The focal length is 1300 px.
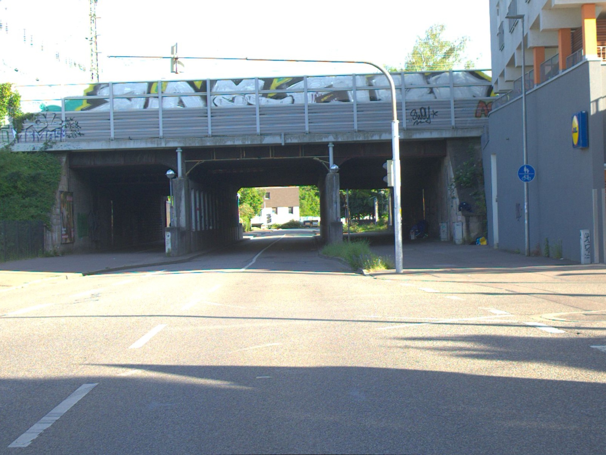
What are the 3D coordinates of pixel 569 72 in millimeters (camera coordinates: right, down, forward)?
(8305, -4807, 40497)

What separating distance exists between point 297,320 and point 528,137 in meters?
30.3

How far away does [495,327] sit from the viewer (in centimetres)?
1686

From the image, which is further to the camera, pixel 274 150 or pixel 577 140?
pixel 274 150

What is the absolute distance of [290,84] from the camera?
6683 cm

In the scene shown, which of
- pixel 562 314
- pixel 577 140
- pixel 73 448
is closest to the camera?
pixel 73 448

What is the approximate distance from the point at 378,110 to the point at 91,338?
5091cm

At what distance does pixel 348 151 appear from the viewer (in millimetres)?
68572

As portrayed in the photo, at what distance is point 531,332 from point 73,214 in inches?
2026

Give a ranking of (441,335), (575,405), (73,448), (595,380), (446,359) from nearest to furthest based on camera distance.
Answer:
(73,448) < (575,405) < (595,380) < (446,359) < (441,335)

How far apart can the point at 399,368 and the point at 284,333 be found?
4028 millimetres

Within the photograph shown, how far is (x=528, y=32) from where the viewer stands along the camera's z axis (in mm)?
47842

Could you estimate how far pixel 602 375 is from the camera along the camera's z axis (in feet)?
39.2

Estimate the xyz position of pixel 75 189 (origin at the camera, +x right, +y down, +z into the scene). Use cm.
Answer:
(-1167, -193, 6650)

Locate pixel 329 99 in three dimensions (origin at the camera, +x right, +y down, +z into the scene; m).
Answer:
(1.36, -6.56, 66.71)

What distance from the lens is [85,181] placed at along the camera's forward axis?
69.4 metres

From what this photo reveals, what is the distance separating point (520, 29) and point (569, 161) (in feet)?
44.0

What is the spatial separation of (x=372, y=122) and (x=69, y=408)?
5692 cm

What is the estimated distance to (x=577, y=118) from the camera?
1534 inches

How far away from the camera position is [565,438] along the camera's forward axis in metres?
8.72

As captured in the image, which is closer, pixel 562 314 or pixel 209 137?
pixel 562 314

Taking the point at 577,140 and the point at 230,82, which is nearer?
the point at 577,140

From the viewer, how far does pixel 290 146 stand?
6839 centimetres
